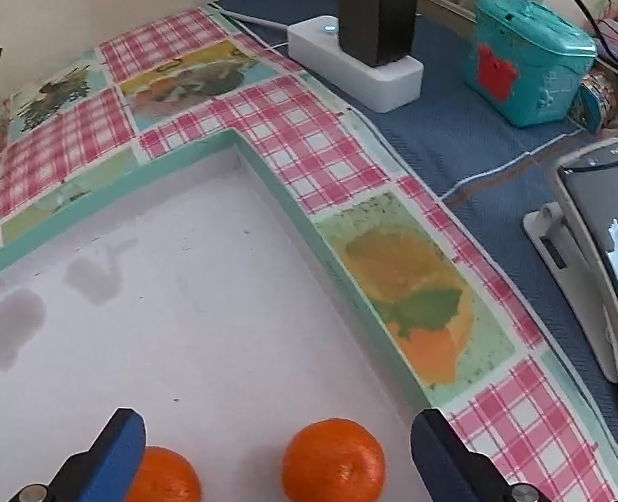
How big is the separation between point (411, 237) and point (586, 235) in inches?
3.60

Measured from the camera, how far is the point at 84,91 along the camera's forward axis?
0.317 meters

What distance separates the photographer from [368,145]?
241 mm

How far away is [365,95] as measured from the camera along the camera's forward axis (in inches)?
10.32

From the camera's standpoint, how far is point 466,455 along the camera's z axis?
7.9 cm

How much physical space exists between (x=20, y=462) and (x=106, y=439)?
124 mm

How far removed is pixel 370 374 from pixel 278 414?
4.3cm

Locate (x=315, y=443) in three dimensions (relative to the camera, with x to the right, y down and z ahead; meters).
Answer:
(0.003, 0.065, 0.123)

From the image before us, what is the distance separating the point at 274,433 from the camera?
5.89 inches

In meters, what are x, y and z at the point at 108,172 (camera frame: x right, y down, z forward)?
(-0.130, -0.056, 0.235)

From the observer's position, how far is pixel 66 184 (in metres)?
0.232

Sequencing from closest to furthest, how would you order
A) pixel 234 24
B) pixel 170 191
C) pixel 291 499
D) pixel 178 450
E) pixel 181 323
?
1. pixel 291 499
2. pixel 178 450
3. pixel 181 323
4. pixel 170 191
5. pixel 234 24

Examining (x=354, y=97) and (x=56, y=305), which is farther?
(x=354, y=97)

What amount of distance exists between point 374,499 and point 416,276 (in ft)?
0.356

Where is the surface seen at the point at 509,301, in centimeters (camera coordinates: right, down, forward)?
(10.2, 2.2, 18.2)

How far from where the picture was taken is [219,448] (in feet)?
0.479

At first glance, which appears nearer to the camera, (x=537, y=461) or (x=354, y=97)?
(x=537, y=461)

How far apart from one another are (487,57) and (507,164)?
8.8 cm

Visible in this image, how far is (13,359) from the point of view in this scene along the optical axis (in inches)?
6.63

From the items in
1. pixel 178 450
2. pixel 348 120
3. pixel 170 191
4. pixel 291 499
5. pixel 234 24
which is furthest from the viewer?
pixel 234 24

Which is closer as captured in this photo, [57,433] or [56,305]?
[57,433]

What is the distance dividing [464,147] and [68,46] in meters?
0.425

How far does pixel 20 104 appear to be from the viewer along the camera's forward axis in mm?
328
